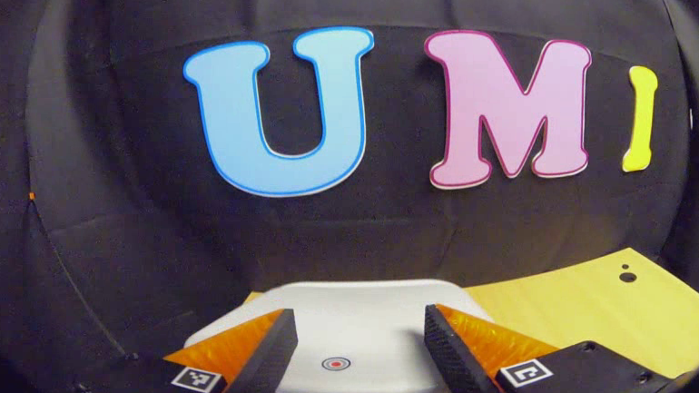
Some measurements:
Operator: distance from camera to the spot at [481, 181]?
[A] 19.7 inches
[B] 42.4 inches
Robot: [A]
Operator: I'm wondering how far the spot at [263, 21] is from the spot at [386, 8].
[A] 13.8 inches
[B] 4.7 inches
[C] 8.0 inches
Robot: [C]
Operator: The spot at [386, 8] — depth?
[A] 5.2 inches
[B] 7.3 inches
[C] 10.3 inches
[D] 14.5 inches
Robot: [D]
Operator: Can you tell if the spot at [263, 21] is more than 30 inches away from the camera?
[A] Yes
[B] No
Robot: [B]
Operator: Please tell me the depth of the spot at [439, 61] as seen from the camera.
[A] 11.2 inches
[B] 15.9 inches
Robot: [B]
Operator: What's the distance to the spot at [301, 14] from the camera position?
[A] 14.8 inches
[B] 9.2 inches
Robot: [A]
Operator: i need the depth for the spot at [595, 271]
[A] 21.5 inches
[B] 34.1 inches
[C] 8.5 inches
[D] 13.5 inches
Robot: [A]
